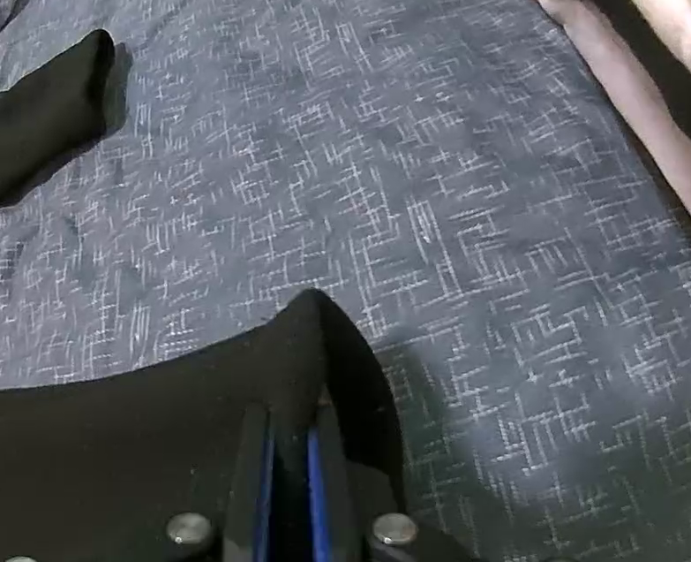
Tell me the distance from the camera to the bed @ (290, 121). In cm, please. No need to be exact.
Roughly 28 cm
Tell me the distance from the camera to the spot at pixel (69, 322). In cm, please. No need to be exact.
Roughly 25 cm
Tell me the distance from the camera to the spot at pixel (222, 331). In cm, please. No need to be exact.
Roughly 23 cm
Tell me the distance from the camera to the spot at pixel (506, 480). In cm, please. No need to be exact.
Roughly 17 cm
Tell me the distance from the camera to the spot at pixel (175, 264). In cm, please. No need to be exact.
Roughly 26 cm
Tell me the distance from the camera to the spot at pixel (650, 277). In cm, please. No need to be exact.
Roughly 19 cm
